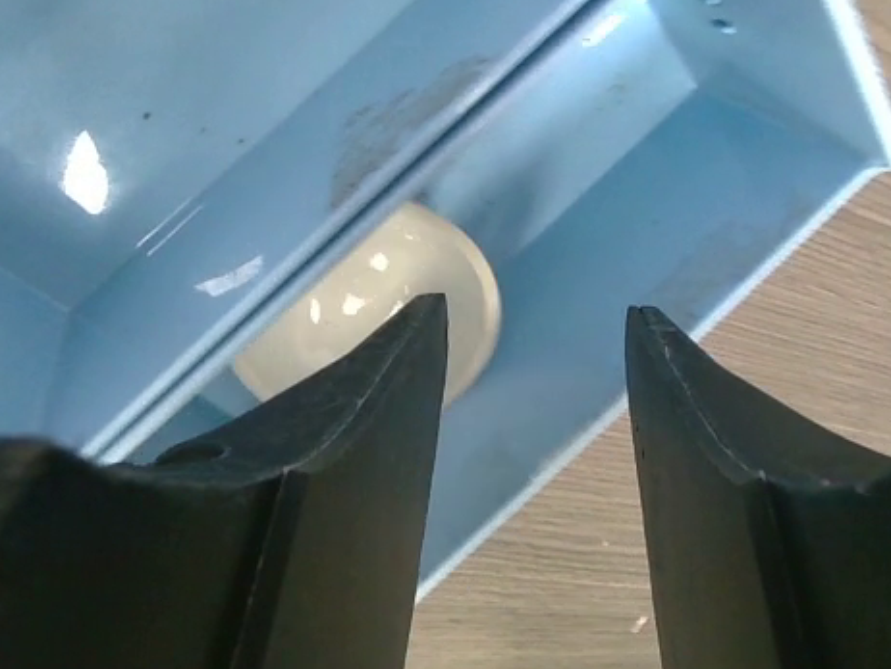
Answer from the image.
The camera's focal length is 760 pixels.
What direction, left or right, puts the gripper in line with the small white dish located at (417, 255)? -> Left
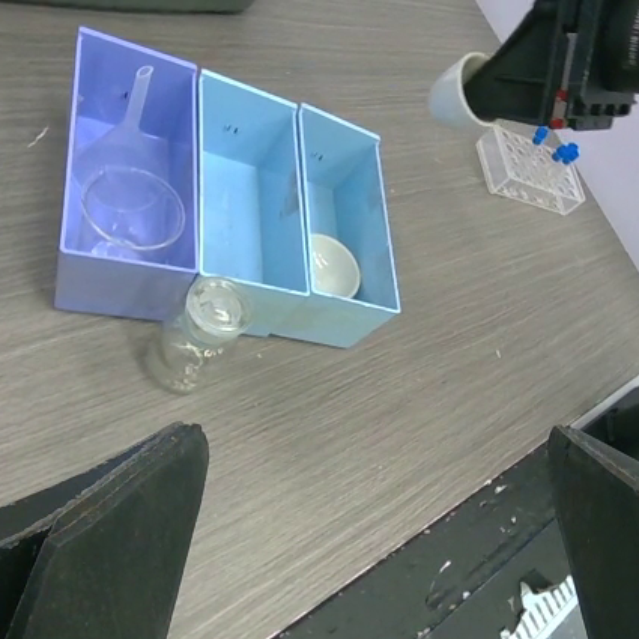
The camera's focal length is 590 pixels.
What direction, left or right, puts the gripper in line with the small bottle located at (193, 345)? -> Left
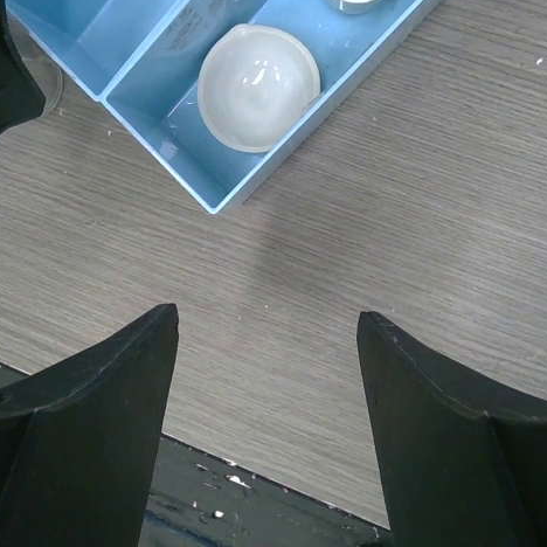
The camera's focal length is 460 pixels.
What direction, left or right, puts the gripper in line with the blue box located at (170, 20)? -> Left
